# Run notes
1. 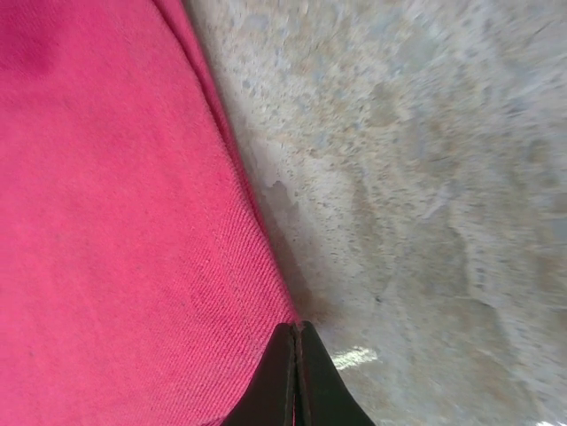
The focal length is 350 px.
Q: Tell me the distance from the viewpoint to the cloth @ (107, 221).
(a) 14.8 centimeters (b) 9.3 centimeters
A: (a) 14.8 centimeters
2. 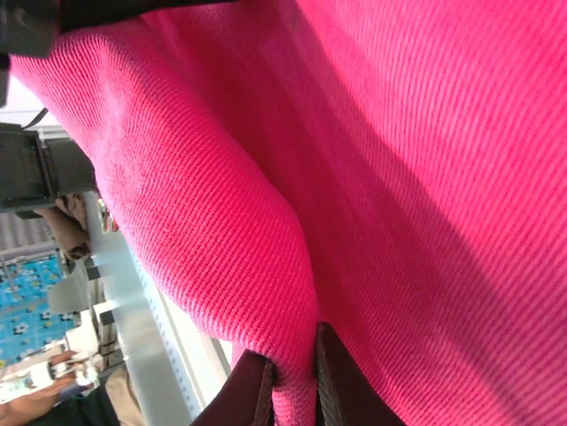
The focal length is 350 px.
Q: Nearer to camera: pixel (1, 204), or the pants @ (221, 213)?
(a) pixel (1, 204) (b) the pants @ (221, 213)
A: (b) the pants @ (221, 213)
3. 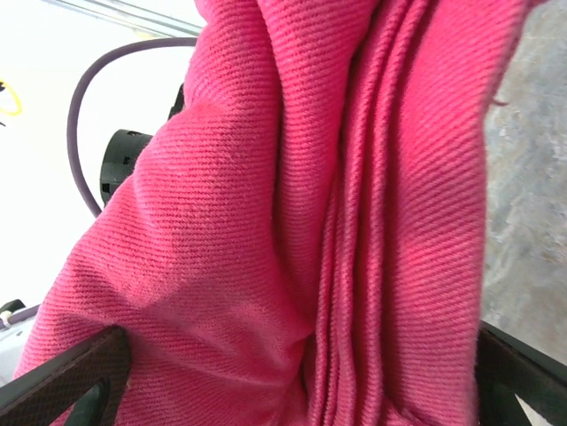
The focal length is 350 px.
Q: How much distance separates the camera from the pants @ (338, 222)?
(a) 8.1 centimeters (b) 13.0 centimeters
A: (a) 8.1 centimeters
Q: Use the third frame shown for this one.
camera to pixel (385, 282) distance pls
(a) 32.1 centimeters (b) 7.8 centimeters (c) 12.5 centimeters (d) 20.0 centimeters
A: (b) 7.8 centimeters
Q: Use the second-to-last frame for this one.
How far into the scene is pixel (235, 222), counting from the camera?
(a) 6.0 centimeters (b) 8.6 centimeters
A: (b) 8.6 centimeters
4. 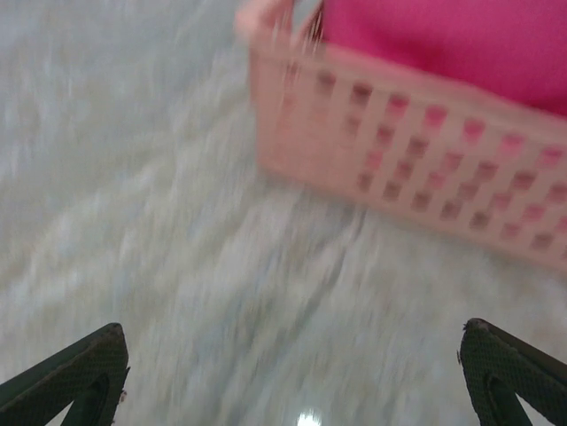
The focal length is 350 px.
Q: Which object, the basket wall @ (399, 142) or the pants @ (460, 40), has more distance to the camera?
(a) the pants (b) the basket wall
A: (a) the pants
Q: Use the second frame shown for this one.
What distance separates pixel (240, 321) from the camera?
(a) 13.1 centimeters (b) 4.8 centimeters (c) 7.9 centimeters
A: (c) 7.9 centimeters
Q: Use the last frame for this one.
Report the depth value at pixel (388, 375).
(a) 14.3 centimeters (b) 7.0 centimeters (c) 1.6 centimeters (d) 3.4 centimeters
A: (a) 14.3 centimeters
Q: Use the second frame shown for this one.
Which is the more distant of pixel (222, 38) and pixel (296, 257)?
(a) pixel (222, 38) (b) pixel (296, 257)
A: (a) pixel (222, 38)
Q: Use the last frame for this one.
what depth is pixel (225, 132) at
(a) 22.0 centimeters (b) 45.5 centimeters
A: (a) 22.0 centimeters
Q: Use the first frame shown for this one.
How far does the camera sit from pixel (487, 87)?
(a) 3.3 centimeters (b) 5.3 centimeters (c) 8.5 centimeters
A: (c) 8.5 centimeters
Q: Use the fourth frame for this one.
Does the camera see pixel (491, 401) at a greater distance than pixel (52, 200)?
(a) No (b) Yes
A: (a) No
